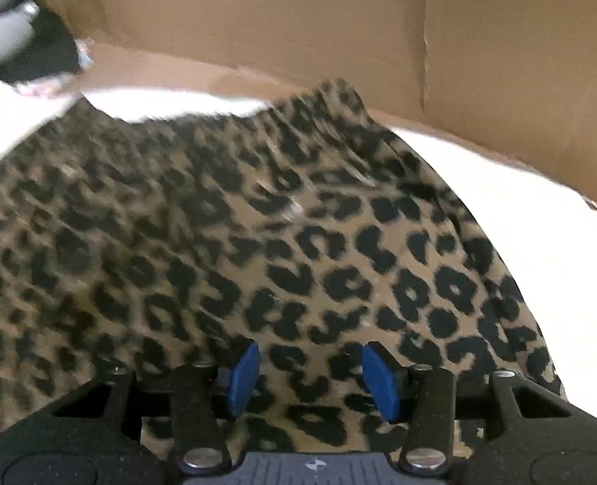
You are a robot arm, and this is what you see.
Measure the spot at pixel [189, 326] to the spot at pixel [368, 318], straight line. Answer in cm. Format: JSON
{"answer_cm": 8.7}
Please report the distance between the lens and the spot at pixel [189, 326]. Answer in cm. Format: JSON
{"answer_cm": 17.9}
How far back from the lens is the spot at pixel [368, 318], in cm? Format: JSON
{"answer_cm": 17.6}
